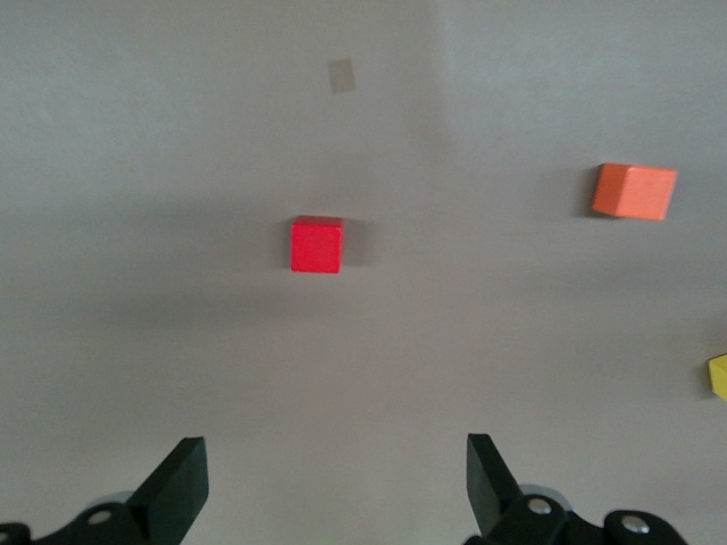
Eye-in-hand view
does the tool need to go right to center on the red block near 316,235 No.
Is the orange block near 632,190 to the gripper's left or to its right? Right.
remaining fingertip advance to the red block near 316,235? ~27.3 centimeters.
What vertical offset, in the gripper frame, lies between the red block near 316,235 and the gripper's approach axis? 7.9 centimeters up.
